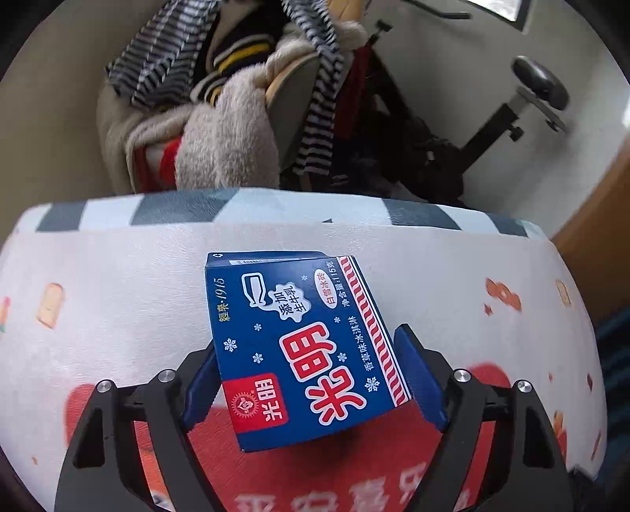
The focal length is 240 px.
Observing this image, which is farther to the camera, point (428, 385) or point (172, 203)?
point (172, 203)

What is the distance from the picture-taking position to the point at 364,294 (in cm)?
11.5

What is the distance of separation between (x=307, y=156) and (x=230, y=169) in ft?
0.496

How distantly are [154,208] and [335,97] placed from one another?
0.340 m

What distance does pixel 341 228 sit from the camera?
21.6 centimetres

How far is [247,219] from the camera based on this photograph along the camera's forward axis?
207 mm

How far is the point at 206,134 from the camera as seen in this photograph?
0.315m

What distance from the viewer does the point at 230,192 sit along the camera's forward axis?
0.753ft

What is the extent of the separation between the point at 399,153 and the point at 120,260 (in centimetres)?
71.4

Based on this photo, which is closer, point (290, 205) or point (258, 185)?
point (290, 205)

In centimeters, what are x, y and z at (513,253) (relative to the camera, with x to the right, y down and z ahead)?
(26.7, -1.2, 24.2)

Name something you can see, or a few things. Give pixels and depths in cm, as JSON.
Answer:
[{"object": "blue ice-cream box", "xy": [303, 347], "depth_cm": 9.3}, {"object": "printed table cover", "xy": [118, 299], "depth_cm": 14.5}]

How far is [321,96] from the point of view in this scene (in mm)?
322

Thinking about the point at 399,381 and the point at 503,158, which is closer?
the point at 399,381

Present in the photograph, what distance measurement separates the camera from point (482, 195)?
0.818 meters

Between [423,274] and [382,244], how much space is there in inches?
1.83

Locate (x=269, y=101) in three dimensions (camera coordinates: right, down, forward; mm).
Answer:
(-56, -206, 260)

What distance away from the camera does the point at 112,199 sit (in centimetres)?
20.3
